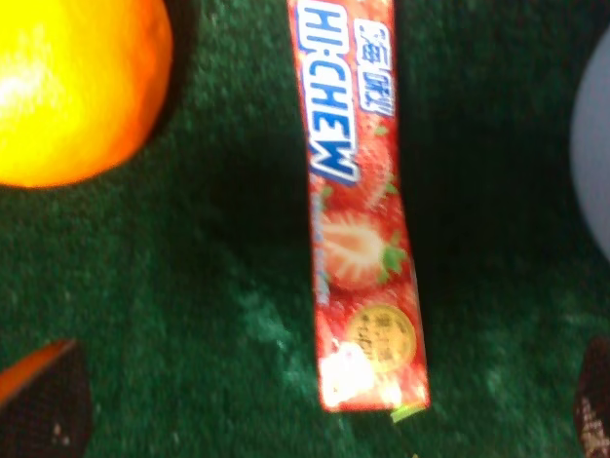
Depth reading at the spot at pixel (567, 73) (centimetres)?

17.9 cm

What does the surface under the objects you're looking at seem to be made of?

Fuzzy fabric or carpet-like material

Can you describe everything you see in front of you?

A long red Hi-Chew strawberry candy pack lies on a dark green, fuzzy surface. A shiny, round orange object is at the upper left, and part of a smooth, pale blue-grey rounded object shows at the right edge. Dark gripper tips are visible at the lower left and lower right.

How much further from the camera does the spot at pixel (154, 156) appear to be than the Hi-Chew strawberry pack @ (357, 212) (centimetres)?

2.6 cm

Judging from the image, how far is the Hi-Chew strawberry pack @ (357, 212) from the spot at pixel (155, 95) (centimetres)?

6.3 cm

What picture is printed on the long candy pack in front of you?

It has strawberries printed on it, including one cut open to show the inside.

